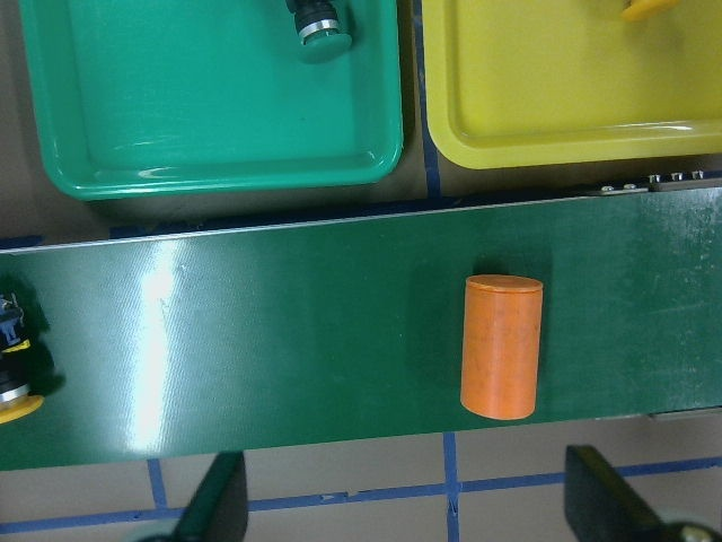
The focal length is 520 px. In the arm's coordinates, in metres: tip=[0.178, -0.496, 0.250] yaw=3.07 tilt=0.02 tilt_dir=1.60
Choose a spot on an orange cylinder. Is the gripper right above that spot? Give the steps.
Orange cylinder: at (502, 309)
Going straight down, the gripper lands at: (382, 327)
Offset right in the picture ≈ 0.071 m
Offset up in the picture ≈ 0.017 m
Picture right, in the arm's axes = (cos(yaw), sin(yaw)) = (cos(3.07), sin(3.07)) = (-0.997, 0.072)
Picture up, in the arm's axes = (-sin(yaw), cos(yaw)) = (-0.072, -0.997)
Move = offset right × picture right + offset up × picture up = 0.071 × (-0.997, 0.072) + 0.017 × (-0.072, -0.997) = (-0.072, -0.012) m
Goal = tip + move = (0.178, -0.496) + (-0.072, -0.012) = (0.106, -0.508) m
Length of the move = √((-0.072)² + (-0.012)²) = 0.073 m
Lined up (within 0.02 m)? 0.073 ≥ 0.02, so no
